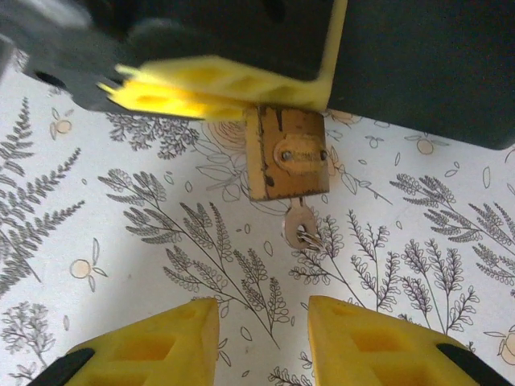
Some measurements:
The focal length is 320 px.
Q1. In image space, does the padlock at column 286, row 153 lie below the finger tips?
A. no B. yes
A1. A. no

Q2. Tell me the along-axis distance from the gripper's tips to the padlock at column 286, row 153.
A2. 0.015 meters

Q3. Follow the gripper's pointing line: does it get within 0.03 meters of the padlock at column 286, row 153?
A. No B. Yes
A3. A. No

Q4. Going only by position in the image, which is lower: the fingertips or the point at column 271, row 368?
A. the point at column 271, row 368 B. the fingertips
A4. A. the point at column 271, row 368

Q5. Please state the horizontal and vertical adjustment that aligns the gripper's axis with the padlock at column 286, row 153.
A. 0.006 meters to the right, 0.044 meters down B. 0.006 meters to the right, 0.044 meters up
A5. B. 0.006 meters to the right, 0.044 meters up

